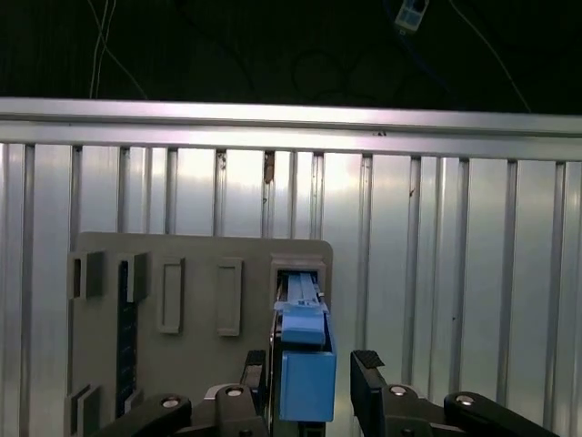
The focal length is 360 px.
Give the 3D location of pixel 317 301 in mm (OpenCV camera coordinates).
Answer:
(14, 38, 172)

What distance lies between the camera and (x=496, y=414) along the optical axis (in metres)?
0.099

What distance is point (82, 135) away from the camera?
0.296m

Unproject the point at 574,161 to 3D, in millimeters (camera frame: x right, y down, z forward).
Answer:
(235, -50, 294)

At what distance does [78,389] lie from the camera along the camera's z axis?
0.285m

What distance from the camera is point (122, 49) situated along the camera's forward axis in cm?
107.6

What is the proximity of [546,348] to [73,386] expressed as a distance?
393 millimetres

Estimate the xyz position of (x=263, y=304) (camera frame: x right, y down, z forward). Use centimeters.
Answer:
(-2.0, 6.5, 28.8)

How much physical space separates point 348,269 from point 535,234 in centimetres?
15.7

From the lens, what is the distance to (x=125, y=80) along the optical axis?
1.075 meters

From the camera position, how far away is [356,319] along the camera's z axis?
0.298m

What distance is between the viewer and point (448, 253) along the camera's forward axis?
297mm

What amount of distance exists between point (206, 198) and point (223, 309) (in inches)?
3.53

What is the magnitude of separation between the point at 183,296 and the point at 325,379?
180 millimetres

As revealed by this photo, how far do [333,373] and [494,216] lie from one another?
228 millimetres

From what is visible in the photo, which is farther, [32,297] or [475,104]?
[475,104]

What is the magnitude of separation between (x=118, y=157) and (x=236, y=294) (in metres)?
0.150

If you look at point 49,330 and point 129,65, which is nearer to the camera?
point 49,330

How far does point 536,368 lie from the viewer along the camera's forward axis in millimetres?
297

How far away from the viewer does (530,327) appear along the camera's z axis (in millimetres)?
297
